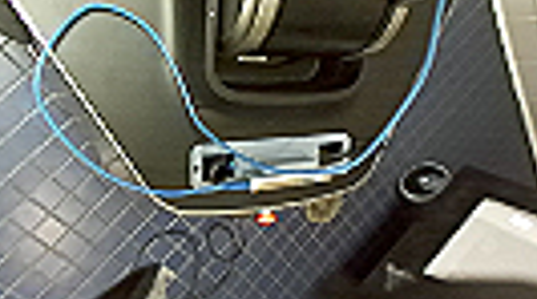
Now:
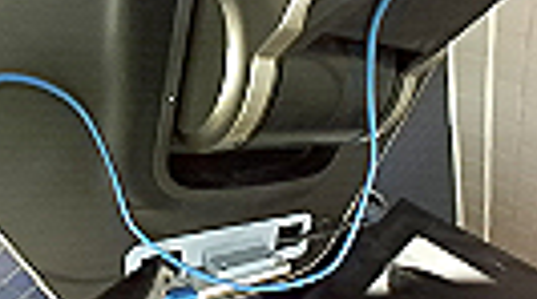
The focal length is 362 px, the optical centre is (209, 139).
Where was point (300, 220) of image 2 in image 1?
[340, 139]
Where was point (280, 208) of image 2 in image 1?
[320, 124]
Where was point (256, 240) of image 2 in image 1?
[300, 150]
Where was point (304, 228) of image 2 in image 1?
[345, 147]
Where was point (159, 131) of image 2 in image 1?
[206, 39]
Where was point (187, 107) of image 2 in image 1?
[226, 18]
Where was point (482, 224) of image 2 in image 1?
out of view
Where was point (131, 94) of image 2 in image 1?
[184, 14]
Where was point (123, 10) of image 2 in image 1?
out of view
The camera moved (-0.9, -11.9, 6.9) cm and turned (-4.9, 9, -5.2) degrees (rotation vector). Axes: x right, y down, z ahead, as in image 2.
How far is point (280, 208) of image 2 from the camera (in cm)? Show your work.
Same point in image 1: (320, 124)
Lens distortion: small
Corrected for the turn = (320, 124) rotated by (4.9, -9, 5.2) degrees = (263, 101)
Parallax in y = 101 - 208 = -107 px
Pixels from centre = 101 - 139 = -38 px
Depth = (focal length * move down - pixels from centre * move ahead) / parallax = (362 * (-11.9) - (-38) * 6.9) / (-107) = (-4307.8 - (-262.2)) / (-107) = -4045.6 / (-107) = 37.8 cm
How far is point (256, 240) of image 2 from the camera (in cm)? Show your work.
Same point in image 1: (300, 150)
Lens distortion: small
Corrected for the turn = (300, 150) rotated by (4.9, -9, 5.2) degrees = (241, 125)
Parallax in y = 125 - 240 = -115 px
Pixels from centre = 125 - 139 = -14 px
Depth = (focal length * move down - pixels from centre * move ahead) / parallax = (362 * (-11.9) - (-14) * 6.9) / (-115) = (-4307.8 - (-96.6)) / (-115) = -4211.2 / (-115) = 36.6 cm
